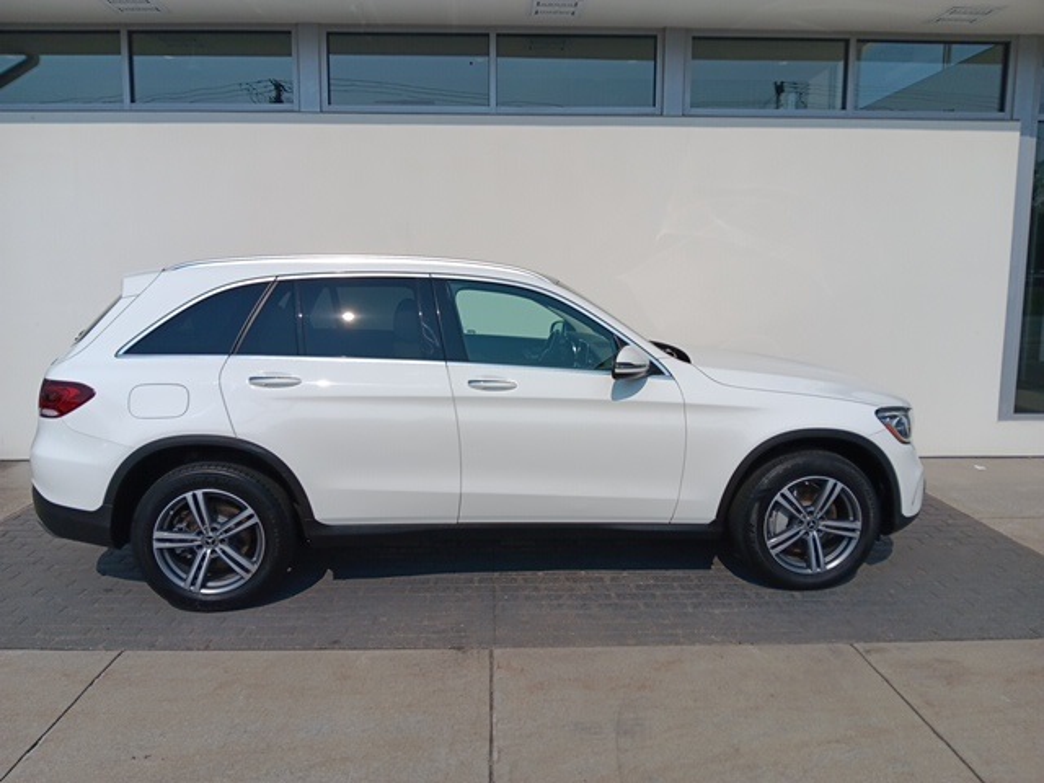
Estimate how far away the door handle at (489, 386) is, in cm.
365.0
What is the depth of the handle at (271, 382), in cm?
356.4
